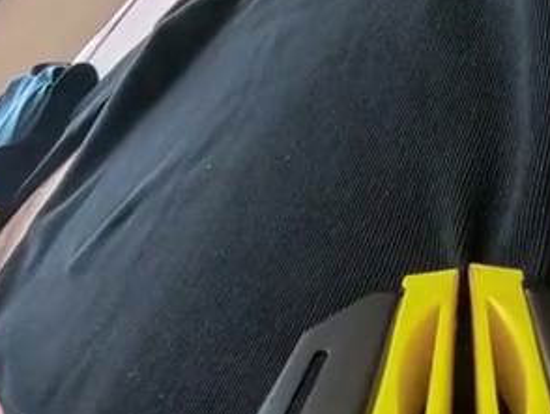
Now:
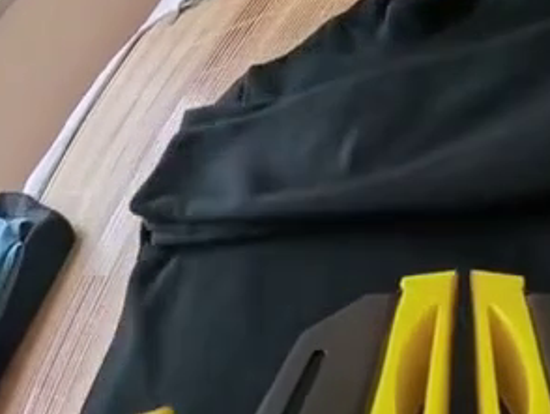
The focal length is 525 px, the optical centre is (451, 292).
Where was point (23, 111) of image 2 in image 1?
[80, 18]
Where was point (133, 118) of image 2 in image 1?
out of view
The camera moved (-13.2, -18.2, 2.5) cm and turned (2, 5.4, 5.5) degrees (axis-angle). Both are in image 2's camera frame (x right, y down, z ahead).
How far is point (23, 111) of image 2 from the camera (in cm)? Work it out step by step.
In image 1: (80, 18)
Lens distortion: too large to triangulate
Estimated depth ≈ 119.6 cm
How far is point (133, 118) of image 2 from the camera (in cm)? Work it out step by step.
In image 1: out of view, so can't triangulate
Estimated depth ≈ 74.8 cm
